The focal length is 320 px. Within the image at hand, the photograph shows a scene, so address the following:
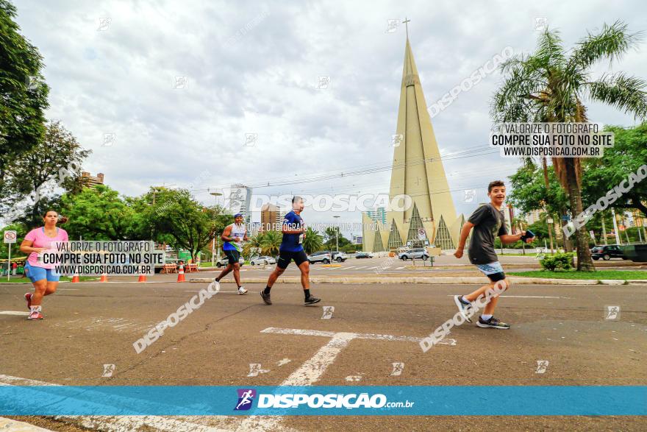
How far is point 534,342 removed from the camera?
137 inches

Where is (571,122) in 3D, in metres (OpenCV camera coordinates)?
(9.43, -3.55, 12.11)

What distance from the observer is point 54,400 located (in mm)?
2299

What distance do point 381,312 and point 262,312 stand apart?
80.7 inches

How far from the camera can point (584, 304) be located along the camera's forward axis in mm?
5902

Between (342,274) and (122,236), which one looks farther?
(122,236)

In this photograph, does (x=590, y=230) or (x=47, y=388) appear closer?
(x=47, y=388)

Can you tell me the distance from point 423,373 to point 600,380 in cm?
132

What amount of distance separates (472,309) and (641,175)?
65.9 ft

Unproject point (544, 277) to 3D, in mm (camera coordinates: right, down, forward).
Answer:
(7893, 2206, 11383)

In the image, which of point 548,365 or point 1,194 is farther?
point 1,194

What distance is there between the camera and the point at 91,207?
1209 inches

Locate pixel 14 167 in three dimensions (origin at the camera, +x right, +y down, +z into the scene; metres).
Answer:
(-19.79, -3.11, 20.39)

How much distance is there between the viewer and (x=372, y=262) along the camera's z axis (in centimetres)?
4366

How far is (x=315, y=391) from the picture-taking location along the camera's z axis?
7.63 feet

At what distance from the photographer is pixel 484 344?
3.44 metres

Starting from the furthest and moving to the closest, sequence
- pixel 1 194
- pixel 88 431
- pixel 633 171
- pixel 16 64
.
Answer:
pixel 1 194
pixel 633 171
pixel 16 64
pixel 88 431

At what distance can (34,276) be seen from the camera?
17.1 ft

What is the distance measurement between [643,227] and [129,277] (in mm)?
69384

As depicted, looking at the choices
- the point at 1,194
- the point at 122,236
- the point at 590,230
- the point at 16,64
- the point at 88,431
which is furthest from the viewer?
the point at 590,230

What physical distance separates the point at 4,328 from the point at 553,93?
57.0 feet

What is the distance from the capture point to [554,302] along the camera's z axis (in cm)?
612

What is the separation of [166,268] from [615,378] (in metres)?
30.6
